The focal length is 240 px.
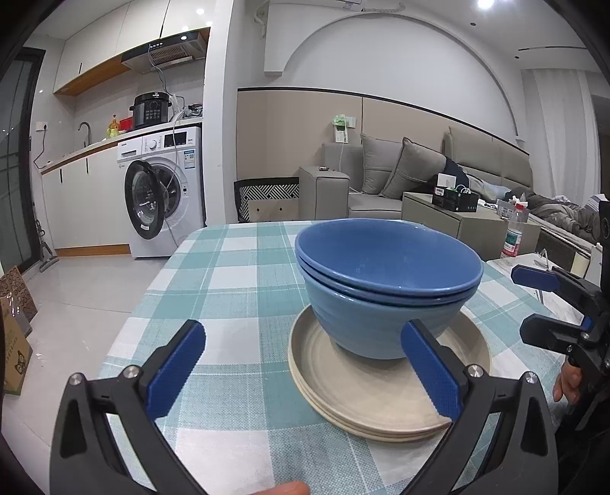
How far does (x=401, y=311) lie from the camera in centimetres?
12.6

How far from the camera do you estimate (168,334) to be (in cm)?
23.5

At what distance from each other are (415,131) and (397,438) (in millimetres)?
2304

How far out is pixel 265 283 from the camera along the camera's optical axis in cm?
35.4

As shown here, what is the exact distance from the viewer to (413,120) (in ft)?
5.687

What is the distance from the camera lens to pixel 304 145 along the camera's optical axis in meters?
1.757

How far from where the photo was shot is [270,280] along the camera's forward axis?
0.365 meters

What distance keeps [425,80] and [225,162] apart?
2028 mm

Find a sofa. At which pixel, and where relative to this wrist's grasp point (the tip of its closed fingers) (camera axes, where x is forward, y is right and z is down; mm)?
(400, 182), offset (1311, 659, -512)

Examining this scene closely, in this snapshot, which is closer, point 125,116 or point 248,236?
point 248,236

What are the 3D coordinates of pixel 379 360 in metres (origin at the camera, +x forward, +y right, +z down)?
(0.194, 0.070, 0.100)

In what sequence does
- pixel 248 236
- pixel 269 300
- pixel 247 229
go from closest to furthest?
pixel 269 300 → pixel 248 236 → pixel 247 229

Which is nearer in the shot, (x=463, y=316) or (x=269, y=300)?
(x=463, y=316)

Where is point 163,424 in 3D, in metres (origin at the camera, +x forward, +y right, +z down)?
(0.130, -0.118, 0.144)

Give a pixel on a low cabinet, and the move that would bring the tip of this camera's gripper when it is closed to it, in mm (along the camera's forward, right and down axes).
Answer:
(458,220), offset (540, 531, -147)

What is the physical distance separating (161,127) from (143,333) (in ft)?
4.642

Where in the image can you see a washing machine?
(164, 197)

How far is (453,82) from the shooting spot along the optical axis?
1.592 m

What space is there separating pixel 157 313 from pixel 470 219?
88.1 centimetres

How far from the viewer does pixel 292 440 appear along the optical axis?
13.7 cm
